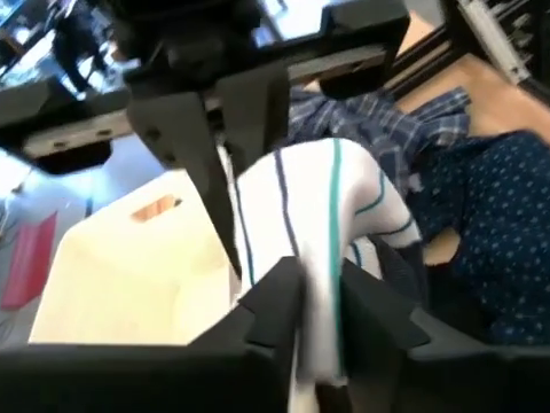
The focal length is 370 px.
Measured from the camera, the sock at (320, 281) is 95 millimeters away.
